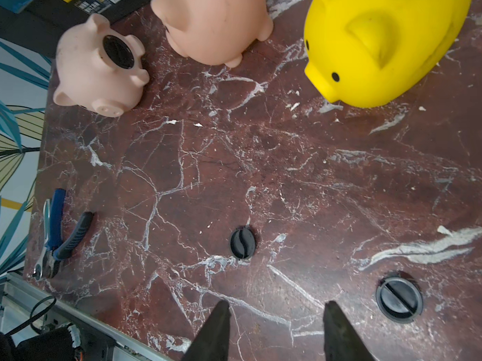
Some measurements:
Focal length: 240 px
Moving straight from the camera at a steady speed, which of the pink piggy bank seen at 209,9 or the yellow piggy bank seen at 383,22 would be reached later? The pink piggy bank.
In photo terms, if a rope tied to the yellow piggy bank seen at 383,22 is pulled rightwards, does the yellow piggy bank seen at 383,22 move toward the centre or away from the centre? Away from the centre.
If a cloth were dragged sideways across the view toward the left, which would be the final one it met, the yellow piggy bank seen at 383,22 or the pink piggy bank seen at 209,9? The pink piggy bank.
